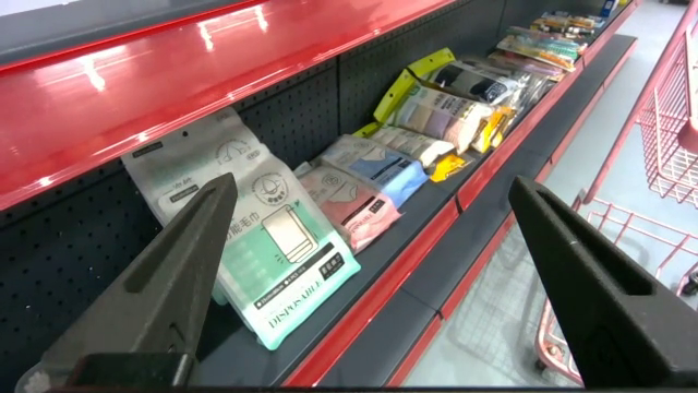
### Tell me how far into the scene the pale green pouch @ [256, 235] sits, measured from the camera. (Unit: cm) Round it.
49 centimeters

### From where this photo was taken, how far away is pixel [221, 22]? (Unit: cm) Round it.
16 centimeters

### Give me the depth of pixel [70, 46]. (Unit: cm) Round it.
13 centimeters

